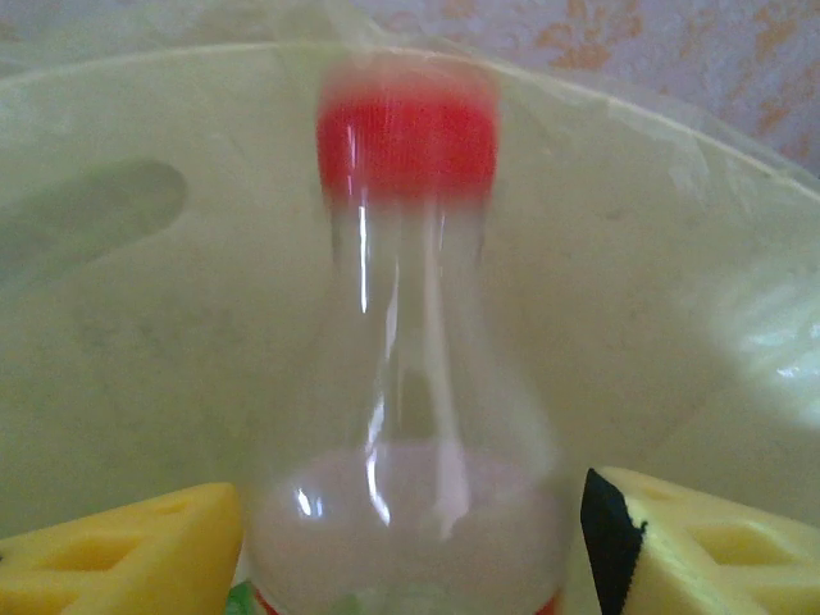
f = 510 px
**Question:** Distance from the jaw tips to the red-labelled bottle at (411,493) along the approach axis?
**Answer:** 0.7 cm

